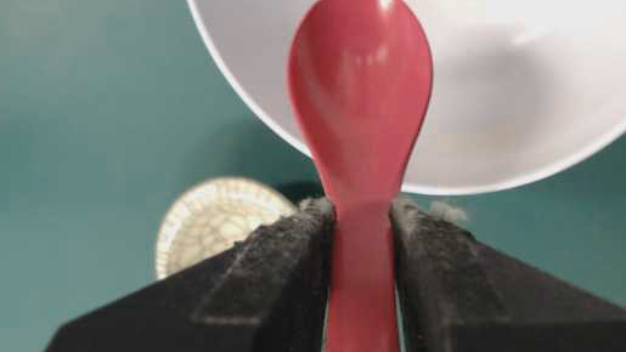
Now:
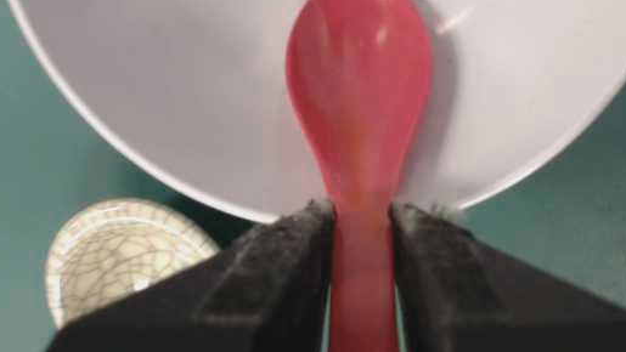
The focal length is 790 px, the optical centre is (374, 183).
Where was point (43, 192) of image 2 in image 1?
[155, 177]
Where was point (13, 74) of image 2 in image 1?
[147, 72]
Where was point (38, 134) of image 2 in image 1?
[159, 125]
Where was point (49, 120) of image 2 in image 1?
[171, 114]
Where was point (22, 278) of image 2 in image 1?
[124, 255]
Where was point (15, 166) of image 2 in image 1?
[135, 152]
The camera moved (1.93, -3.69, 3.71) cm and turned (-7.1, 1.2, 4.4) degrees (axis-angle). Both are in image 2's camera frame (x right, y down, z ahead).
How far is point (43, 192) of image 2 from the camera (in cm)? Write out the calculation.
In image 1: (155, 177)
Lens distortion: small
With the camera's turn undone = (155, 177) rotated by (7.1, -1.2, -4.4) degrees = (132, 96)
Disparity in y = 96 - 192 = -96 px
Pixels from centre = 96 - 183 = -87 px
Depth = (focal length · move down - pixels from centre · move ahead) / disparity = (790 · (-3.69) - (-87) · 3.71) / (-96) = (-2915.1 - (-322.77)) / (-96) = -2592.33 / (-96) = 27.0 cm
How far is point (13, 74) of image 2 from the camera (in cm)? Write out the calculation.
In image 1: (147, 72)
Lens distortion: small
With the camera's turn undone = (147, 72) rotated by (7.1, -1.2, -4.4) degrees = (111, -12)
Disparity in x = 111 - 13 = 98 px
Pixels from centre = 111 - 374 = -263 px
Depth = (focal length · move right - pixels from centre · move ahead) / disparity = (790 · 1.93 - (-263) · 3.71) / 98 = (1524.7 - (-975.73)) / 98 = 2500.43 / 98 = 25.5 cm
